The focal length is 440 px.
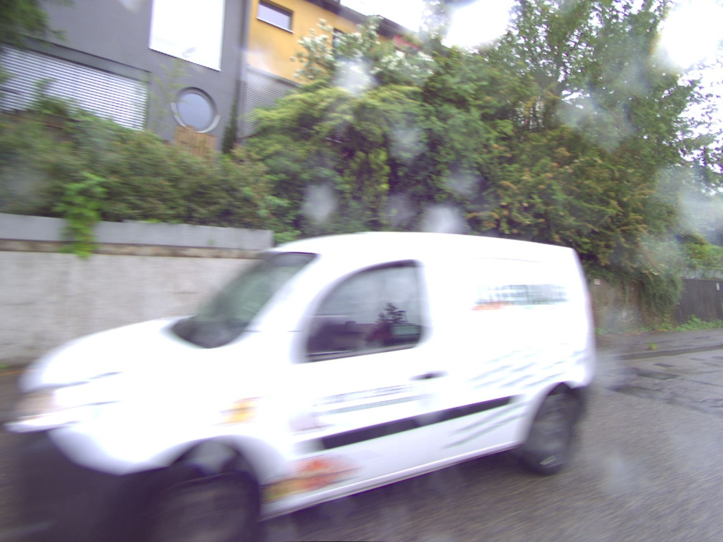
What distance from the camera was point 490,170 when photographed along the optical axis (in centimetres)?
981

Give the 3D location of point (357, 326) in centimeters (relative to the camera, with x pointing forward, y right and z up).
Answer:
(256, -3, -31)

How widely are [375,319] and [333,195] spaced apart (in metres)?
6.19

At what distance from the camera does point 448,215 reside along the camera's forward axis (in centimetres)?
944

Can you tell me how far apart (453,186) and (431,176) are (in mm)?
1222

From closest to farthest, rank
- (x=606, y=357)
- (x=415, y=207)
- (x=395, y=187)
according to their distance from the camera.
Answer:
(x=606, y=357) < (x=395, y=187) < (x=415, y=207)

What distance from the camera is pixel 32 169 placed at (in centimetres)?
593

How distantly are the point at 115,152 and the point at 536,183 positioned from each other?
7.94 meters

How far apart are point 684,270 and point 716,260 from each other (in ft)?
10.1

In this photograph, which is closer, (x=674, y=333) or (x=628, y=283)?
(x=674, y=333)

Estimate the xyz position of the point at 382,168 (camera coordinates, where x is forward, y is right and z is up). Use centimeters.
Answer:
(818, 38, 181)

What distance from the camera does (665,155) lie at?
477 inches

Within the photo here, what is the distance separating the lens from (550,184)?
366 inches

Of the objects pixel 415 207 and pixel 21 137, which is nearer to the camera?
pixel 21 137

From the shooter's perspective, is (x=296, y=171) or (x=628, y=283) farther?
(x=628, y=283)

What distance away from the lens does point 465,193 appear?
31.3 ft

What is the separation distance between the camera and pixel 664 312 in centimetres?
1422

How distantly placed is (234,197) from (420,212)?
3.85 m

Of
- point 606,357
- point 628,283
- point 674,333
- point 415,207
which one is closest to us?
point 606,357

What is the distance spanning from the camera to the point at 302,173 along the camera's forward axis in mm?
8475

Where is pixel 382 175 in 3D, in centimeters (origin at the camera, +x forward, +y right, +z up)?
(818, 38, 168)

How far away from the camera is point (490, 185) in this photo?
981 cm

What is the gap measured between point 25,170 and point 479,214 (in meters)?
8.17
